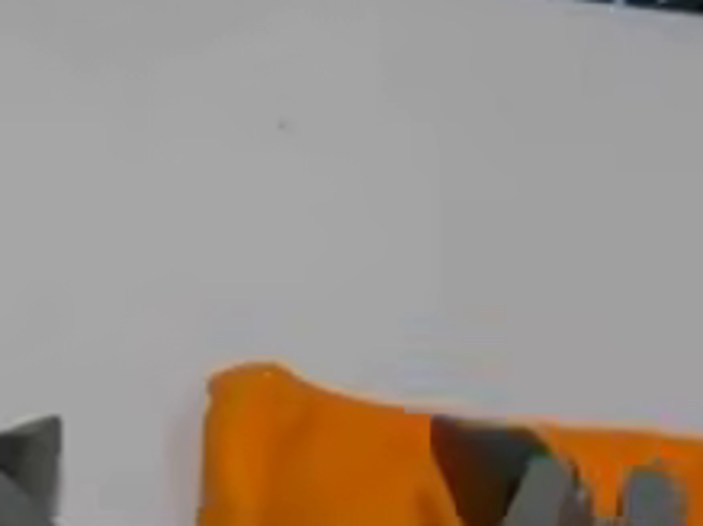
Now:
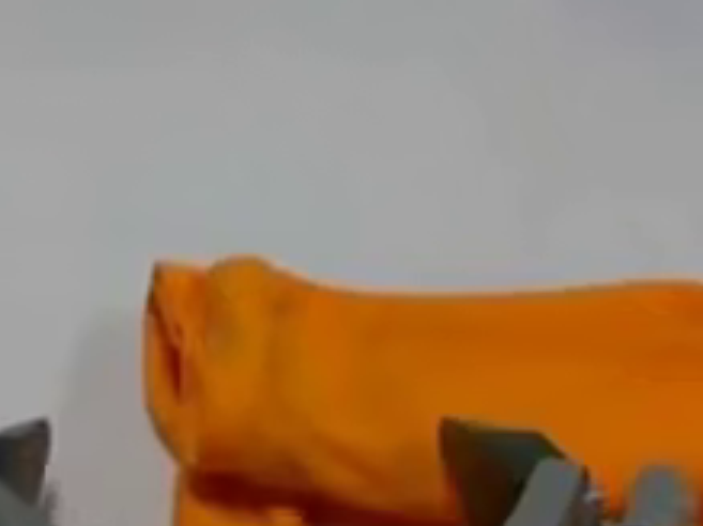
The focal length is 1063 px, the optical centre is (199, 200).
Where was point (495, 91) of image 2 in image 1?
[702, 412]
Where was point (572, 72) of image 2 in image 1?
out of view
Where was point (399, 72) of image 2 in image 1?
[556, 366]
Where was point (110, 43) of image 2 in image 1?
[116, 298]
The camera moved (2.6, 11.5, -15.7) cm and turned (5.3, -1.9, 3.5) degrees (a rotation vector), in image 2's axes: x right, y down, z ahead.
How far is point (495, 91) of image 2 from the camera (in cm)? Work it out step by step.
In image 1: (702, 412)
Lens distortion: small
Without the rotation = (702, 412) rotated by (-5.3, 1.9, -3.5) degrees = (773, 487)
Disparity in y = 487 - 91 = 396 px
Pixels from centre = 487 - 200 = 287 px
Depth = (focal length * move down - pixels from centre * move ahead) / disparity = (1063 * 11.5 - 287 * (-15.7)) / 396 = (12224.5 - (-4505.9)) / 396 = 16730.4 / 396 = 42.2 cm
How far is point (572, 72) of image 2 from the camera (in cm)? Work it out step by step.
In image 1: out of view, so can't triangulate
Depth ~ 44.2 cm
